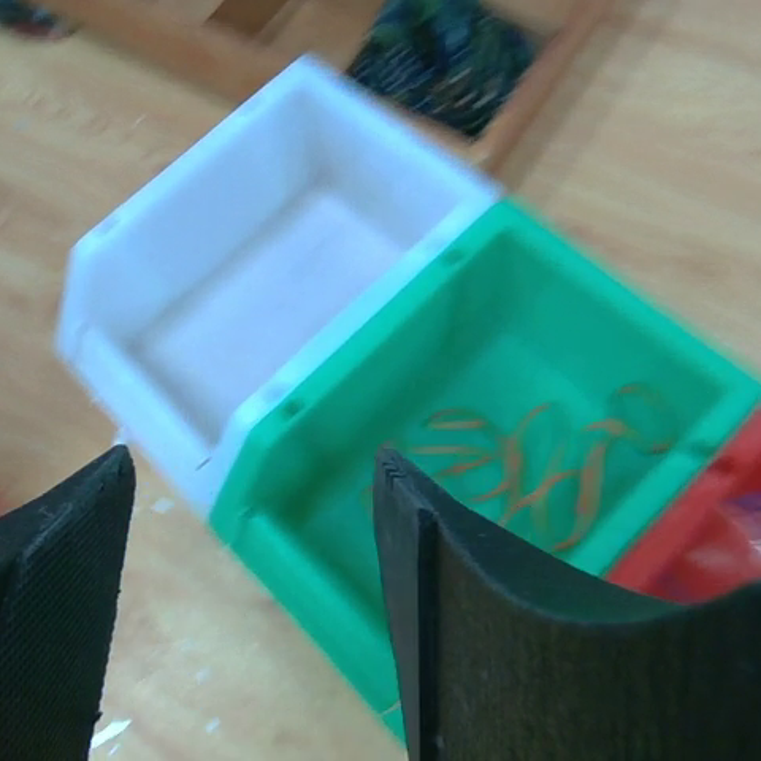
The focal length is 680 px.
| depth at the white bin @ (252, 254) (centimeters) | 37 |
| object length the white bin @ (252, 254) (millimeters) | 187 |
